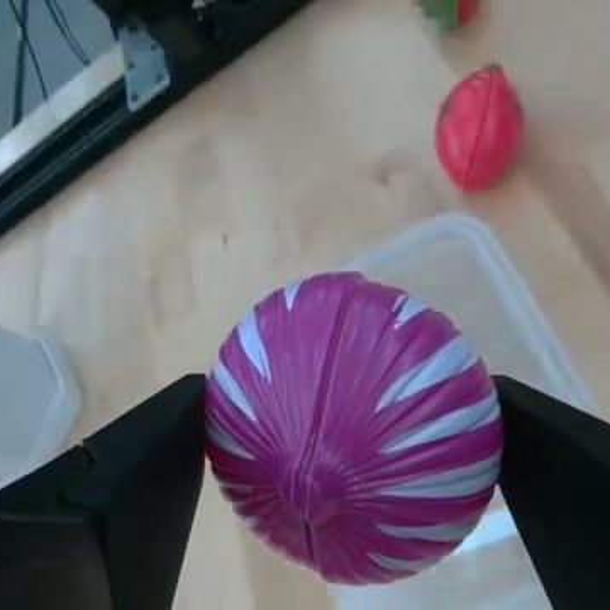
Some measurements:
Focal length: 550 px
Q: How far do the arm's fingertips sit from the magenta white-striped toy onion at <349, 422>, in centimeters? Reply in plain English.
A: The magenta white-striped toy onion at <349, 422> is located 2.7 centimeters from the end effector's fingertips.
